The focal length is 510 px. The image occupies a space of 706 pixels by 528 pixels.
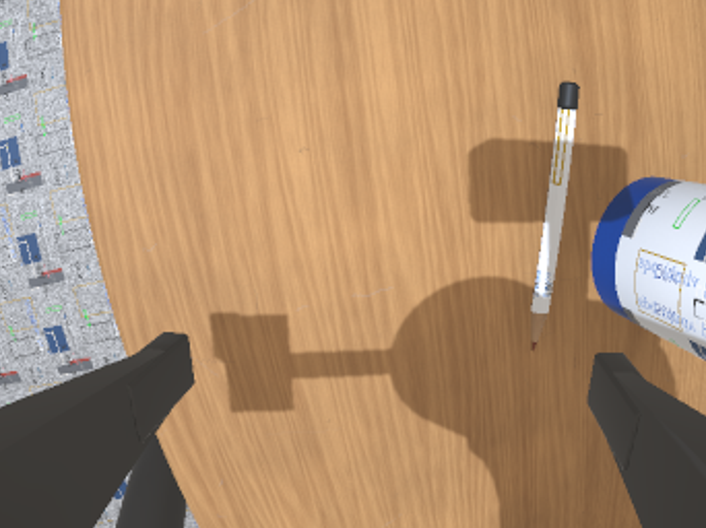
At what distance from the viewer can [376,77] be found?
149 millimetres

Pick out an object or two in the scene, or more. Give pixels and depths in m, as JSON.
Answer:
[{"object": "pencil", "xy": [554, 207], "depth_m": 0.162}]

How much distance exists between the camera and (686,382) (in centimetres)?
20.5

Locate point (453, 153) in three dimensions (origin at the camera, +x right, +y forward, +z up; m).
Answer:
(0.032, 0.158, 0.036)

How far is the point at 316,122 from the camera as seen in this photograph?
0.149 metres

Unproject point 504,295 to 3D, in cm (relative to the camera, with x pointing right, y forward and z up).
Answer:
(5.3, 17.4, -1.2)

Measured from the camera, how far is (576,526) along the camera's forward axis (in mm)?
215

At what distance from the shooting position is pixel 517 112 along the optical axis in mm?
158

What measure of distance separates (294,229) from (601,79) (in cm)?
12.1

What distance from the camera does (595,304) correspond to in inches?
7.18

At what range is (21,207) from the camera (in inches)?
29.80

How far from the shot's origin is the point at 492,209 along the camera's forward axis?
0.543 ft
